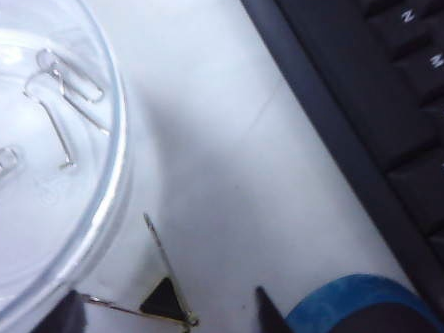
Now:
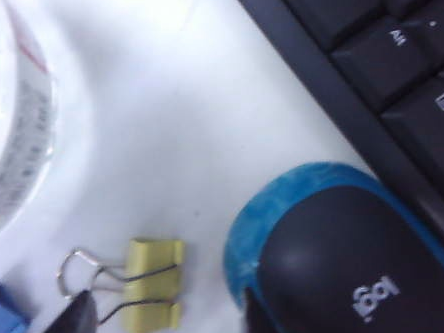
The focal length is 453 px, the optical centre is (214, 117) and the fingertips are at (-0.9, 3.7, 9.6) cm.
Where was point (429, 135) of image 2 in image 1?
out of view
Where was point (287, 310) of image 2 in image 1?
out of view
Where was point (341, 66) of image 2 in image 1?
[396, 187]
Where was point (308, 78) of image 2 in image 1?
[363, 192]
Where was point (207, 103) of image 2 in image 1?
[264, 199]
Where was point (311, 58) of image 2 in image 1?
[368, 175]
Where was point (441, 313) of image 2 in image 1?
out of view
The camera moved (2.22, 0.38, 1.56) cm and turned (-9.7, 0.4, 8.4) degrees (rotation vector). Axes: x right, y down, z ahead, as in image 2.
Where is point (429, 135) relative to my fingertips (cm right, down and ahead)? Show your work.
In image 1: out of view, so can't triangulate
Estimated depth: about 13.6 cm
Right of the camera = (x - centre x) * depth / focal length = (429 - 214) * 13.6 / 453 = 6.5 cm
Down from the camera = (y - centre y) * depth / focal length = (135 - 117) * 13.6 / 453 = 0.5 cm
Offset = (right, down, depth) - fingertips = (6.5, 0.5, 13.6) - (-0.9, 3.7, 9.6) = (7.4, -3.2, 4.0) cm
Between the fingers? no
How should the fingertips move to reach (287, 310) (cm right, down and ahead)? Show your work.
In image 1: out of view, so can't triangulate
Estimated depth: about 11.4 cm
Right of the camera = (x - centre x) * depth / focal length = (287 - 214) * 11.4 / 453 = 1.8 cm
Down from the camera = (y - centre y) * depth / focal length = (310 - 117) * 11.4 / 453 = 4.9 cm
Offset = (right, down, depth) - fingertips = (1.8, 4.9, 11.4) - (-0.9, 3.7, 9.6) = (2.7, 1.2, 1.8) cm
Between the fingers? no
